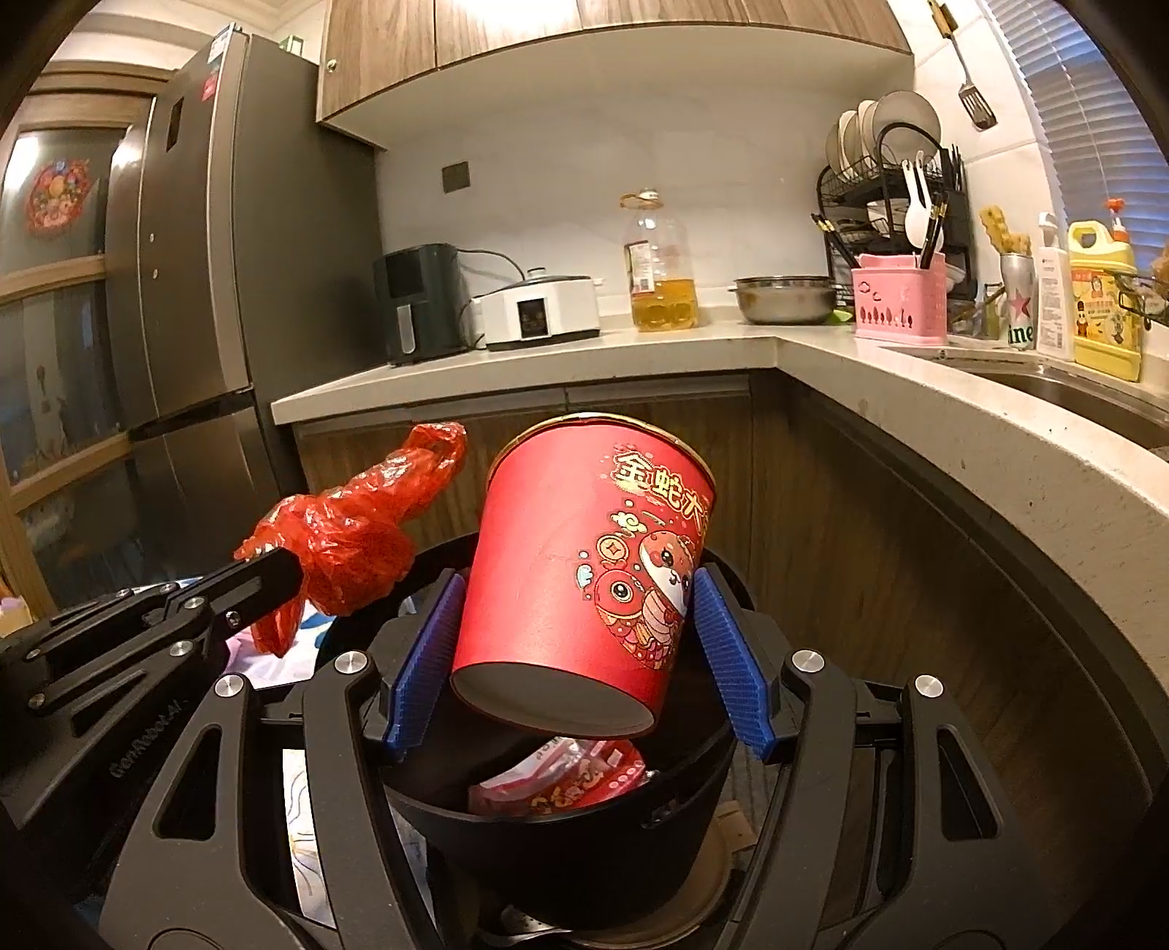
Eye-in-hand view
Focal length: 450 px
**How wide is the red paper cup from the gripper's point of view? Measure in inches. Answer in JSON.**
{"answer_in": 2.3}

